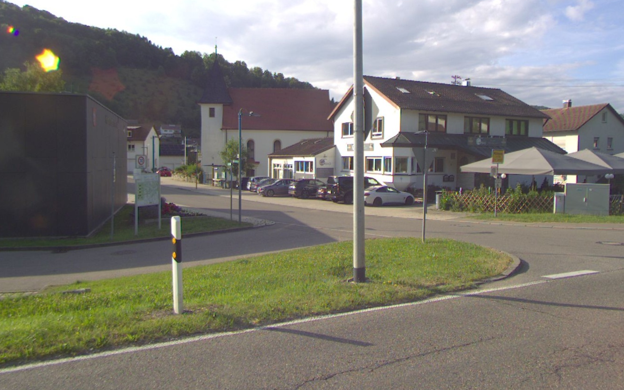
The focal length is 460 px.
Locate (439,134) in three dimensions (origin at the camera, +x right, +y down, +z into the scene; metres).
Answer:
(10.15, -4.72, 36.98)

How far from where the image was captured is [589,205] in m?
23.5

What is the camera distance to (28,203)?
58.7 feet

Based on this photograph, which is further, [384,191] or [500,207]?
[384,191]

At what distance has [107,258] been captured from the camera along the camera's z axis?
13.0m

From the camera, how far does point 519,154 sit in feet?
91.7

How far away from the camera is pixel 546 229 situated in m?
16.3

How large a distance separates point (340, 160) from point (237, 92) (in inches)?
1262

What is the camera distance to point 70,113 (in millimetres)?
18051

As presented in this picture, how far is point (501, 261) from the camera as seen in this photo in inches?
357

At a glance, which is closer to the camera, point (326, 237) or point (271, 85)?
point (326, 237)

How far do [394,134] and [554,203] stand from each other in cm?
1336

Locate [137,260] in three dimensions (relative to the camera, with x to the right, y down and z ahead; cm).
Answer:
(-497, 179, 1275)

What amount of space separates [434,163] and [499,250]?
106ft

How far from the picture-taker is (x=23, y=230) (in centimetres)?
1790

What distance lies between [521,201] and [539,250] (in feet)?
50.6

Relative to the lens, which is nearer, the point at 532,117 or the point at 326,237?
the point at 326,237

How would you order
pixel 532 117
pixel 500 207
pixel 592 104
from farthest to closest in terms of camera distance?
pixel 592 104, pixel 532 117, pixel 500 207

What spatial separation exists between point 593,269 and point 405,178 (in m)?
26.4

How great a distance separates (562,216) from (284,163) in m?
32.9

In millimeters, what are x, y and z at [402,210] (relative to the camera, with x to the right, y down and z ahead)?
(5085, 859, 26070)

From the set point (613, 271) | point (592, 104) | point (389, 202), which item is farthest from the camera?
point (592, 104)

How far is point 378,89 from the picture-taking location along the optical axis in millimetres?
36777
